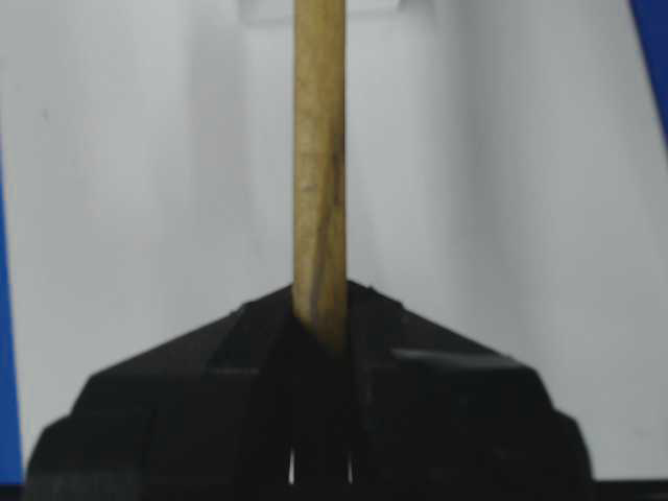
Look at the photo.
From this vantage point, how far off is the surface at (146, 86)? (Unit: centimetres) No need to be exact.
26 centimetres from the camera.
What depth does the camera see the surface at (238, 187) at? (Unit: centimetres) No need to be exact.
Its depth is about 25 centimetres.
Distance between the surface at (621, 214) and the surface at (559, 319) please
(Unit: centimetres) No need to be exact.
Just about 5 centimetres.
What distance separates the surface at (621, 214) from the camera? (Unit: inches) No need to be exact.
About 10 inches.
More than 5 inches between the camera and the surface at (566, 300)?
Yes.
